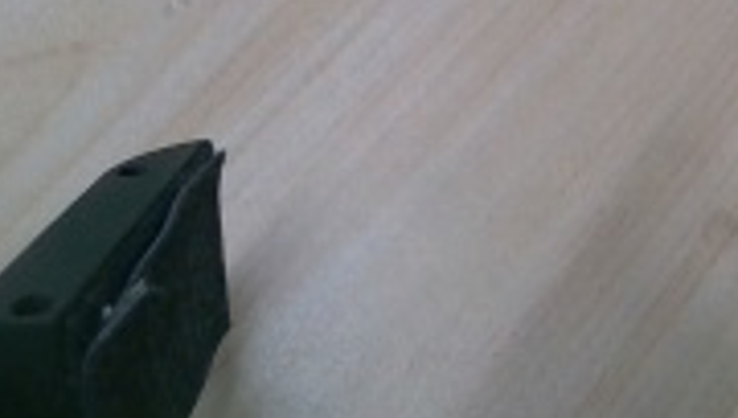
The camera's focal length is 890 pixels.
point 30,59 depth (from camera): 13.1 cm
depth reading for point 686,71: 13.1 cm
camera range to point 129,10: 13.4 cm
point 711,141 to point 686,71 straight line: 1.2 cm
point 239,309 range from camera: 11.5 cm
range to point 690,145: 12.6 cm
